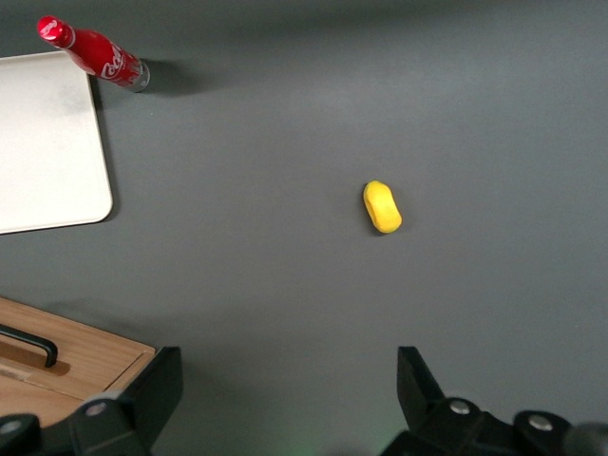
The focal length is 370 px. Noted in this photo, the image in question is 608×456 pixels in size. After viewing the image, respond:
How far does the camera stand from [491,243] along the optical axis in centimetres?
61.7

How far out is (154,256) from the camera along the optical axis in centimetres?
61.2

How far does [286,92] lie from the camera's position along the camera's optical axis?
1.893 ft

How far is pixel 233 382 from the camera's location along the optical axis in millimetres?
645

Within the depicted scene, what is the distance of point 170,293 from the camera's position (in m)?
0.621

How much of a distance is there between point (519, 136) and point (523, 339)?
0.353m

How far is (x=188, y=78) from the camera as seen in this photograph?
1.877ft

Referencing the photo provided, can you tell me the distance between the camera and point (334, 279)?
24.47 inches

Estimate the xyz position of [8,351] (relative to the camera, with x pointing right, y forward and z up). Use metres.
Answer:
(-0.424, 0.513, -0.173)

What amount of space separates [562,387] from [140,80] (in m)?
0.885

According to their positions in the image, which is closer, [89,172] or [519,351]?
[89,172]

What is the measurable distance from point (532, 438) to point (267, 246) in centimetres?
54.2

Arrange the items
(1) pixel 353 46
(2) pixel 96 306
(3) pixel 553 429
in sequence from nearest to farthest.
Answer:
(3) pixel 553 429
(1) pixel 353 46
(2) pixel 96 306

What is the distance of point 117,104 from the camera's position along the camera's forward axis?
577 mm

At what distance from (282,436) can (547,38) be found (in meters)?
0.807

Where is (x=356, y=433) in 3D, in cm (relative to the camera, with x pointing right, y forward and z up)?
(8.8, 66.3, -37.4)

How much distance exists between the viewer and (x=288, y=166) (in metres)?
0.594

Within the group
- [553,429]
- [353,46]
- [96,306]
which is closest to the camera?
[553,429]

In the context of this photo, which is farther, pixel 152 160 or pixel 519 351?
pixel 519 351

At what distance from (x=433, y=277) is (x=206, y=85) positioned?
48.7 cm

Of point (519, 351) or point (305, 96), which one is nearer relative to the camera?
point (305, 96)

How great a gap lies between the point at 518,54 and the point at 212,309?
0.649m

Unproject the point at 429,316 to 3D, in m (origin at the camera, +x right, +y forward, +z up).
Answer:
(0.211, 0.633, -0.153)
